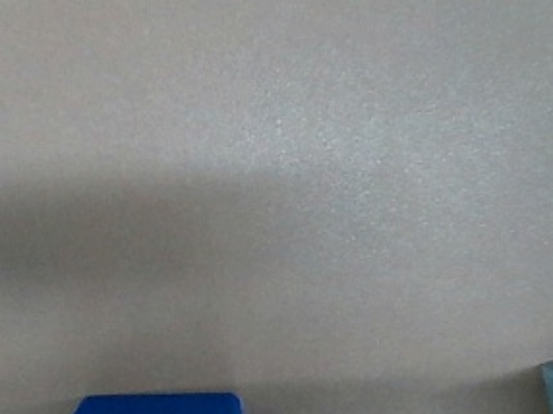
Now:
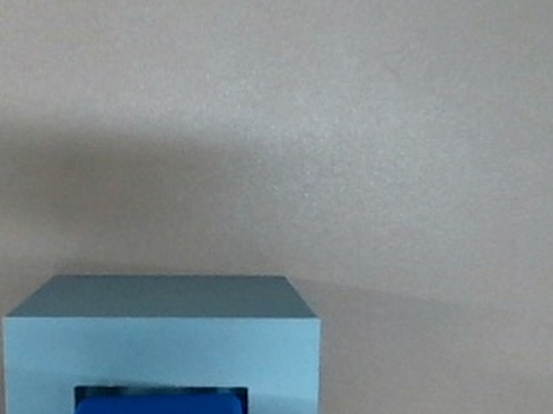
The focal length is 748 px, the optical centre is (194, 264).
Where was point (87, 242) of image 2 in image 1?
out of view
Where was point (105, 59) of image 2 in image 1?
[548, 69]
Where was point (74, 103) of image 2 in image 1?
[519, 138]
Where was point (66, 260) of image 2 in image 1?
[552, 348]
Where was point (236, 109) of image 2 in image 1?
out of view
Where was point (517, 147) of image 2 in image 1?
out of view
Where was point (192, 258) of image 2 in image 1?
out of view
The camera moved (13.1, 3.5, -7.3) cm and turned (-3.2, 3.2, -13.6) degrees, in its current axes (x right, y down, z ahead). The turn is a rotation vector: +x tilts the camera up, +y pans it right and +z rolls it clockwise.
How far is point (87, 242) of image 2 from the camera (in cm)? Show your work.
Match in image 1: out of view, so can't triangulate
Estimated depth: about 28.7 cm
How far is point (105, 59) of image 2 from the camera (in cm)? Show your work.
Match in image 1: (548, 69)
Lens distortion: small
Without the rotation = (548, 69) rotated by (3.2, -3.2, 13.6) degrees = (543, 113)
Parallax in x = 543 - 105 = 438 px
Pixels from centre = 543 - 194 = 349 px
Depth = (focal length * move right - pixels from centre * move ahead) / parallax = (748 * 13.1 - 349 * (-7.3)) / 438 = (9798.8 - (-2547.7)) / 438 = 12346.5 / 438 = 28.2 cm
